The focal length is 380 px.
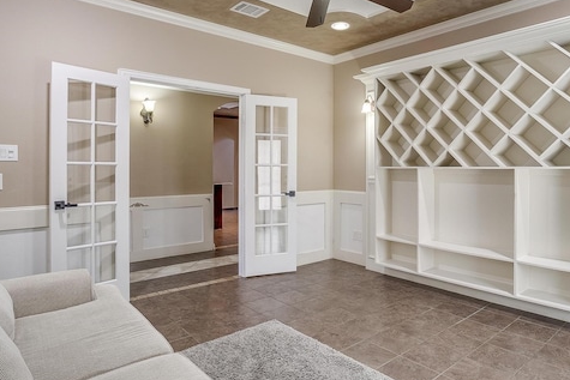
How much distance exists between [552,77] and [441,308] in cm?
224

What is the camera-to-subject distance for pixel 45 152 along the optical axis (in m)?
3.39

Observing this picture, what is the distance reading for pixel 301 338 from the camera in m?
2.85

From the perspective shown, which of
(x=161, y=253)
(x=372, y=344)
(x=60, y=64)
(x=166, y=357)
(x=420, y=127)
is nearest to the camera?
(x=166, y=357)

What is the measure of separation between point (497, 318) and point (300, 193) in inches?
104

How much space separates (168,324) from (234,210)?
8197mm

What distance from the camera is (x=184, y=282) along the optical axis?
4.40 m

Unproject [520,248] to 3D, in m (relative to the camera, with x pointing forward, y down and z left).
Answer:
(3.11, 0.51, -2.03)

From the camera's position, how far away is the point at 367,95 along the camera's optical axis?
451 cm

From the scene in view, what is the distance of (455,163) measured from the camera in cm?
375

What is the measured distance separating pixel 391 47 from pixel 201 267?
11.9 ft

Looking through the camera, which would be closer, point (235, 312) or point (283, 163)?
point (235, 312)

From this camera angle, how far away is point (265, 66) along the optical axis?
15.2 feet

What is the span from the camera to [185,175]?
582cm

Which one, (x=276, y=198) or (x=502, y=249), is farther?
(x=276, y=198)

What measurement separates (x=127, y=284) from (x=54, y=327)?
1719 mm

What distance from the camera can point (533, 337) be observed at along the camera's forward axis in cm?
272

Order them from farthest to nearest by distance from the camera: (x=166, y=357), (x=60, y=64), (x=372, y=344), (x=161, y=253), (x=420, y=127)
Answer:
(x=161, y=253)
(x=420, y=127)
(x=60, y=64)
(x=372, y=344)
(x=166, y=357)

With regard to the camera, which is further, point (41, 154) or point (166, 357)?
point (41, 154)

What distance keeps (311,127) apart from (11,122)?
123 inches

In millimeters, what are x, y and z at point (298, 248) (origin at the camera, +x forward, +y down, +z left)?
(4955, 754, -187)

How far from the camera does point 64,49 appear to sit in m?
3.44

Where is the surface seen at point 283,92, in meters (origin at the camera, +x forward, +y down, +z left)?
(4.79, -1.24, 0.00)
